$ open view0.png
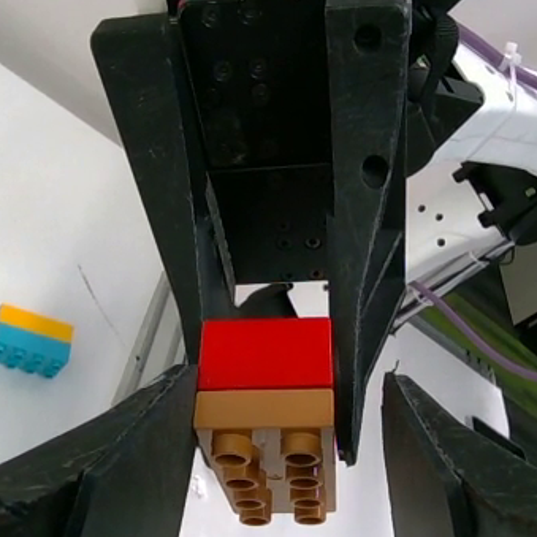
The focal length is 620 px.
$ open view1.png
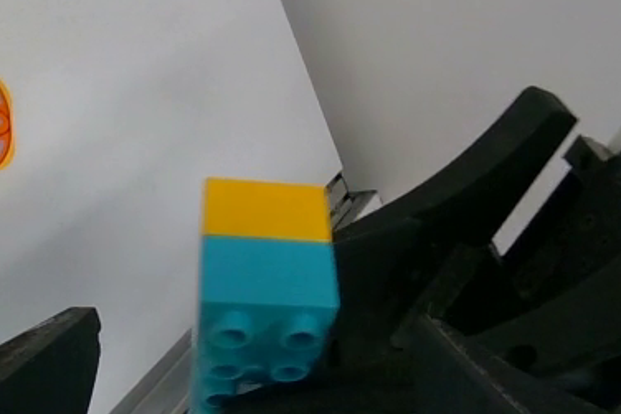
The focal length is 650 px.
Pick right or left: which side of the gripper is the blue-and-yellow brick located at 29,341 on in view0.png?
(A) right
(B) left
(B) left
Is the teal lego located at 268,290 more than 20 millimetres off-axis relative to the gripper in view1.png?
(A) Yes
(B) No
(B) No
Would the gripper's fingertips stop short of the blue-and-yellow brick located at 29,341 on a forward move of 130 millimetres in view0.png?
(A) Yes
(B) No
(A) Yes
